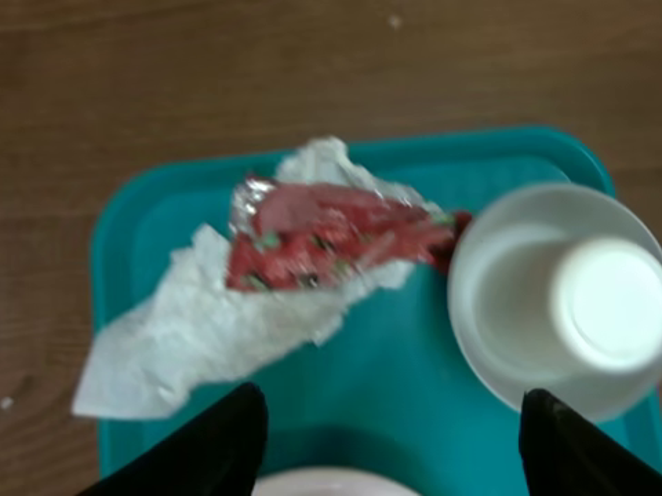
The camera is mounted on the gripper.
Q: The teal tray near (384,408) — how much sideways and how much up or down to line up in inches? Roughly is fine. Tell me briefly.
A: 0in left and 5in down.
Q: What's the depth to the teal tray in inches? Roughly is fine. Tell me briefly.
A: Roughly 10in.
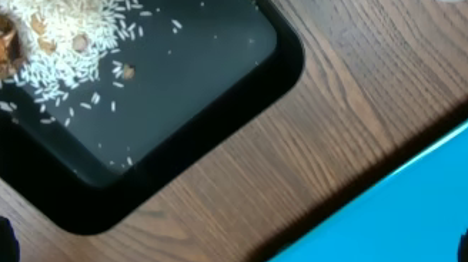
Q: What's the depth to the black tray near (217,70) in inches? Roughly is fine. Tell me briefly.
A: Roughly 12in.
